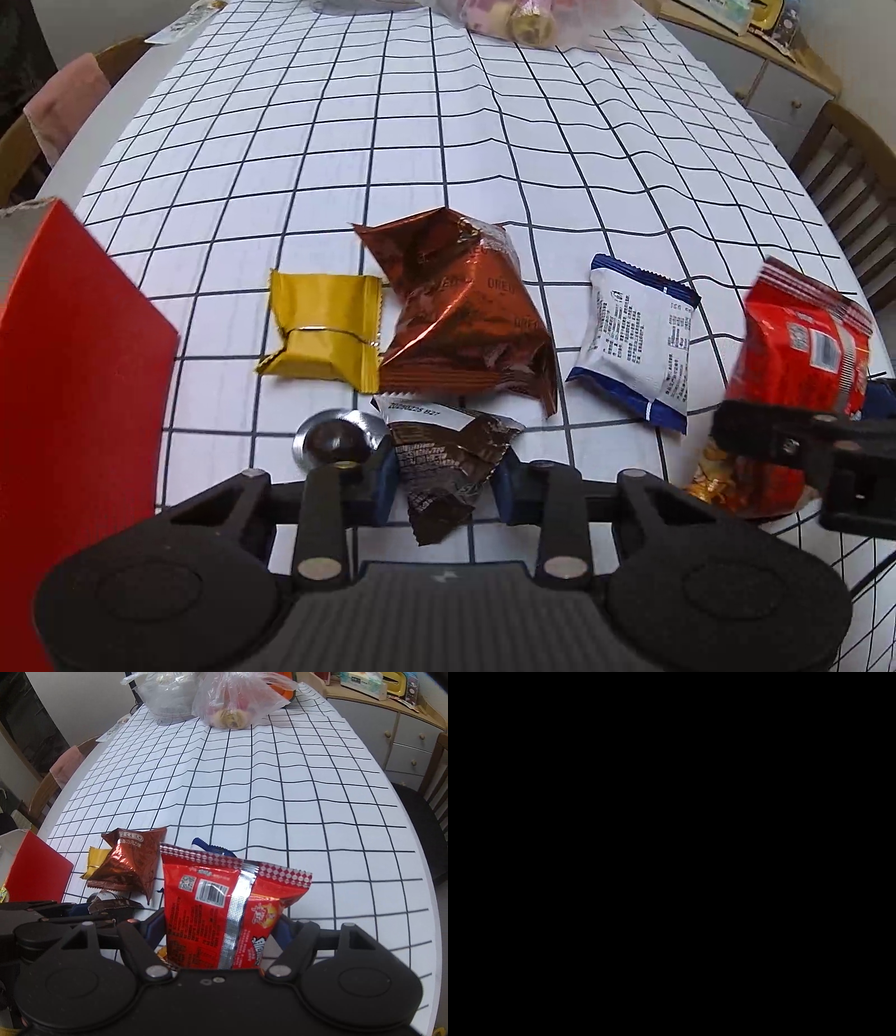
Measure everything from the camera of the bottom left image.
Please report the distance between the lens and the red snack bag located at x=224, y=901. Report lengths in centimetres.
11.4

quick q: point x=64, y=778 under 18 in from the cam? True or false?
false

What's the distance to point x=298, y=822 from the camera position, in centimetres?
23.5

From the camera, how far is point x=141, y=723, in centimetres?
55.2

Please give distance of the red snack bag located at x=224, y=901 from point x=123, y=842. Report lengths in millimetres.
153

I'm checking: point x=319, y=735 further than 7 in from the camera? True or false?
true

